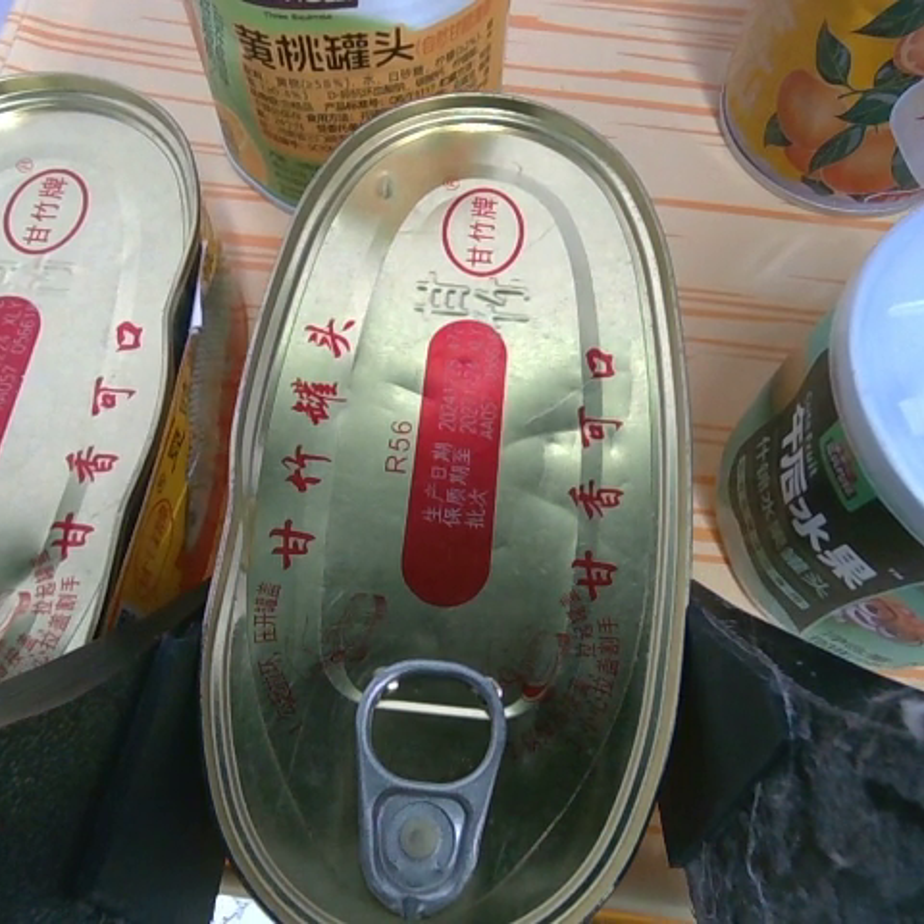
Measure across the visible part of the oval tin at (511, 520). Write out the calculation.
Actual size ~ 6.1 cm
Edge pixels: (234, 492), (688, 538)
Apparent size = sqrt((688 - 234)**2 + (538 - 492)**2) = 456 px
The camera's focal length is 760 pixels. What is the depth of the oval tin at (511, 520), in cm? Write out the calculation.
Depth = focal length * actual size / apparent size = 760 * 6.1 / 456 = 10.2 cm
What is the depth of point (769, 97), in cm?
17.7
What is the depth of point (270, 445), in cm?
10.2
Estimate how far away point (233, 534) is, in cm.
9.8
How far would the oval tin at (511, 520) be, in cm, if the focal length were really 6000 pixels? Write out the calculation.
Depth = focal length * actual size / apparent size = 6000 * 6.1 / 456 = 80.3 cm
